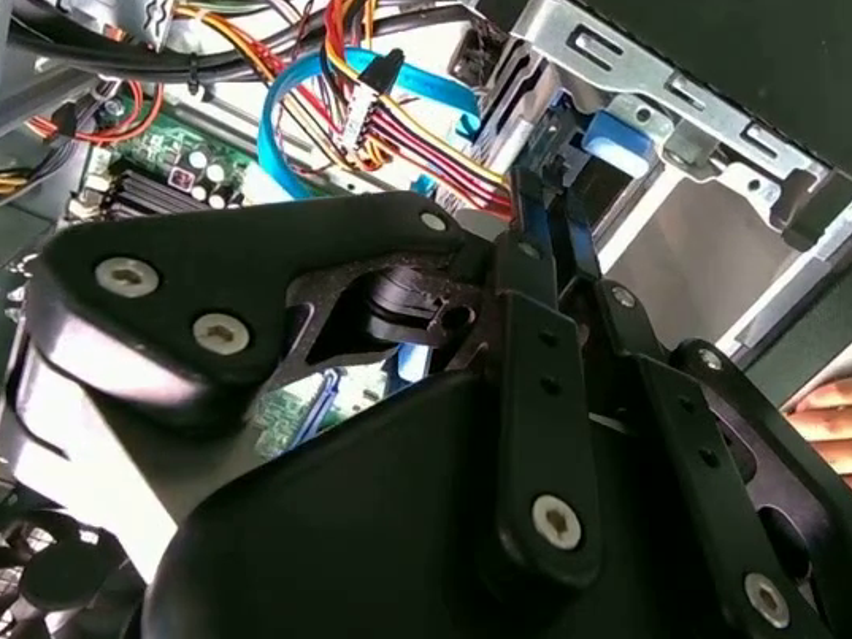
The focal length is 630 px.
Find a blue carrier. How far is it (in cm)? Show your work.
Position in the image: (619, 146)
Endpoints: (588, 126), (650, 164)
Apparent span = √((650 - 588)² + (164 - 126)²) = 73 px
True span ≈ 1.8 cm
Depth = focal length · true span / apparent span = 630 · 1.8 / 73 = 15.5 cm
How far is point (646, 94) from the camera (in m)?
0.139
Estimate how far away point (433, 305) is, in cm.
11.2
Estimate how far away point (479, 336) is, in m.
0.101
